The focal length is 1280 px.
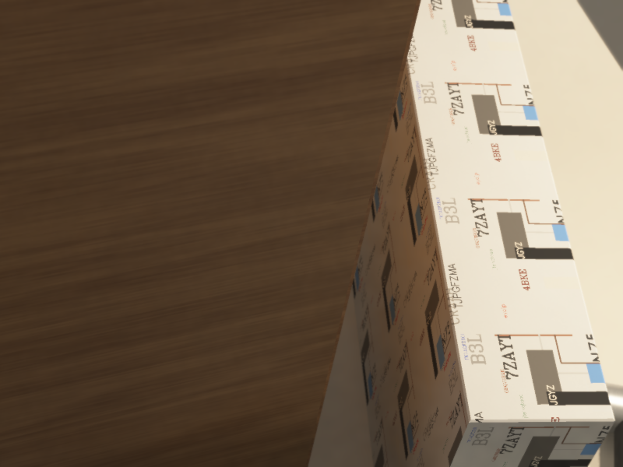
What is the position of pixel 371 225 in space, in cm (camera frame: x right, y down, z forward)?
(3.3, -0.4, 70.1)

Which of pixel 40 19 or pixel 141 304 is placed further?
pixel 141 304

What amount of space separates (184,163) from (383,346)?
31.7 cm

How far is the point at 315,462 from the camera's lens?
68.6cm

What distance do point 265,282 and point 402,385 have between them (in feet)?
0.675

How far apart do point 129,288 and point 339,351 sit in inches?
13.33

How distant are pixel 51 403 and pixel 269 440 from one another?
0.361 feet

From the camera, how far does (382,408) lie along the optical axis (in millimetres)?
664

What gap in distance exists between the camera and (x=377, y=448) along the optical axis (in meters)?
0.678

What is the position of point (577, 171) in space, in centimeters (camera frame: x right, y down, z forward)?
(17.6, -4.1, 84.3)

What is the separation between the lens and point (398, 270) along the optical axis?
0.630 metres

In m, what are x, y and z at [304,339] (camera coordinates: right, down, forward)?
(-0.003, 0.039, 0.467)

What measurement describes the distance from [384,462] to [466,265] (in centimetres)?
15.8

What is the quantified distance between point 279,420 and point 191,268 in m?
0.123

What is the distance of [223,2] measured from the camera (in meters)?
0.323

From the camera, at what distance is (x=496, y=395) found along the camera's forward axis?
50.4 centimetres

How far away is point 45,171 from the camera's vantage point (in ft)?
1.147

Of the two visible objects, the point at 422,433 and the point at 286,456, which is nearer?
the point at 286,456

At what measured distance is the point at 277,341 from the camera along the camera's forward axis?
46.2cm

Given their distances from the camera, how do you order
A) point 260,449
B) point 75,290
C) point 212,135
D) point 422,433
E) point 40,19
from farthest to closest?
point 422,433 > point 260,449 > point 75,290 > point 212,135 > point 40,19

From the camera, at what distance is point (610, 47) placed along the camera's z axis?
2019 millimetres

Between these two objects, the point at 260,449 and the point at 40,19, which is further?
the point at 260,449

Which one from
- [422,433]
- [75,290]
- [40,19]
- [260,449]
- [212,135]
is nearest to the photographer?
[40,19]
